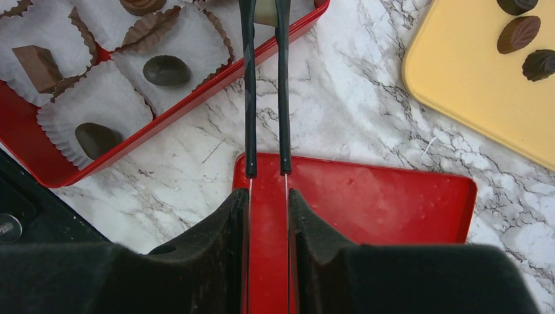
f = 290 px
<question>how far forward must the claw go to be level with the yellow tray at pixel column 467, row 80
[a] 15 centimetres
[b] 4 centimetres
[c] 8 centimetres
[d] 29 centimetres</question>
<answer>[a]</answer>
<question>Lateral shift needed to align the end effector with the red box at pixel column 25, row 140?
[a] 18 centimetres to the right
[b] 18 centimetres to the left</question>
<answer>[b]</answer>
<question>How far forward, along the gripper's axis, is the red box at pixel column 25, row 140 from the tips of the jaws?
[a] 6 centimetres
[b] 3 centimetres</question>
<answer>[a]</answer>
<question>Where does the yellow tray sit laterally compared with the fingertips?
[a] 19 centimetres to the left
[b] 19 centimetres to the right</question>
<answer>[b]</answer>
